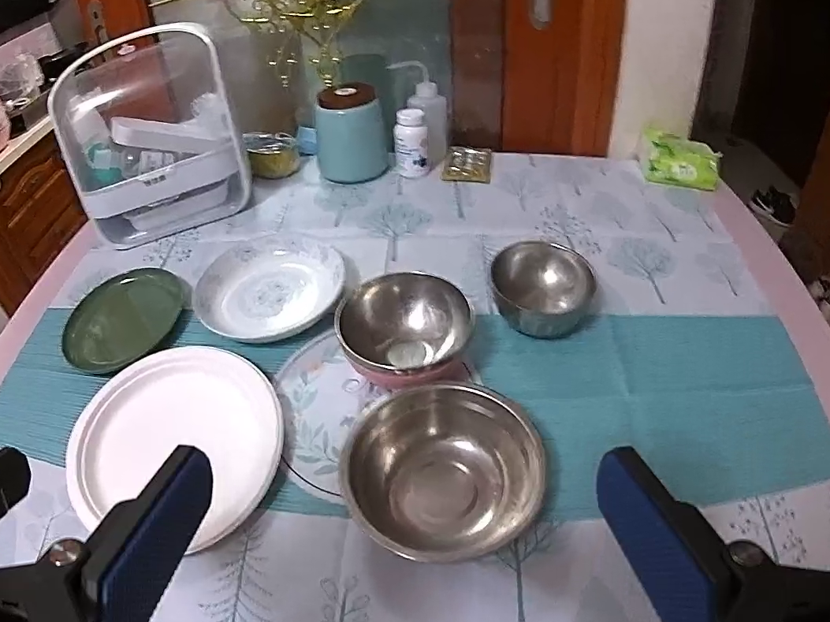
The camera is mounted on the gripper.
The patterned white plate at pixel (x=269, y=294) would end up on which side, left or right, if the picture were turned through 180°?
right

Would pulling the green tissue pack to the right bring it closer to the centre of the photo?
no

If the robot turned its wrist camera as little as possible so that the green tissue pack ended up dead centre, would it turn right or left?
right

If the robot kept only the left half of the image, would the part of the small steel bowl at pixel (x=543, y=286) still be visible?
no

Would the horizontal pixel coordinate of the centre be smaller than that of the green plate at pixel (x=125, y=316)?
no

